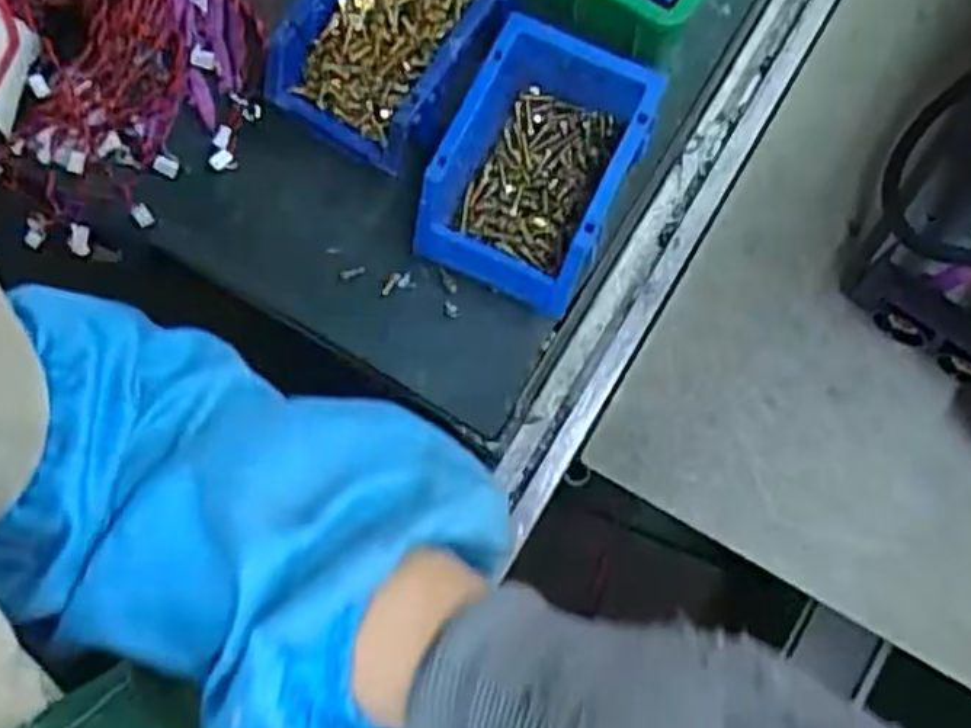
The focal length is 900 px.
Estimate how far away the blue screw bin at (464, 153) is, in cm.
57.6
